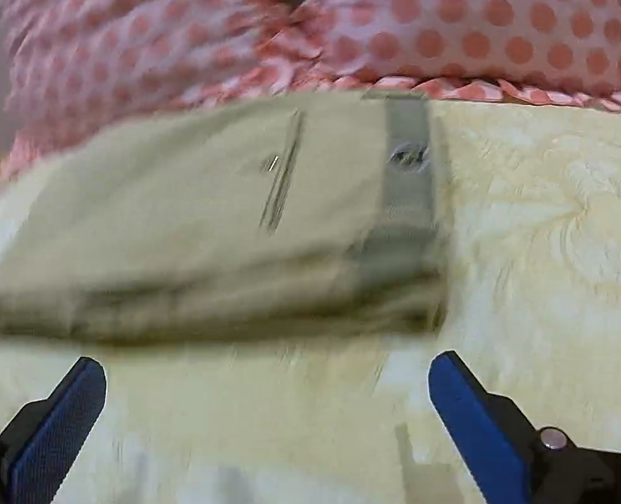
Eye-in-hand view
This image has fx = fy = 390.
(1) What's the depth to the spot at (542, 232)? Roughly is fine. Say it as you would aloud.
Solution: one hundred ninety-five millimetres
(2) How much distance separates the camera from the spot at (569, 32)? Roughly is fine. Say it as you would aloud.
Solution: two hundred sixty-four millimetres
(3) What's the spatial distance between the spot at (410, 173) and the spot at (569, 32)? Roughly is fine. Say it as you would aloud.
Solution: two hundred fifty-one millimetres
(4) So how much further back is the spot at (14, 69) than the spot at (549, 129), then? Roughly is fine. Say it as you would aloud.
Solution: one hundred twenty-three millimetres
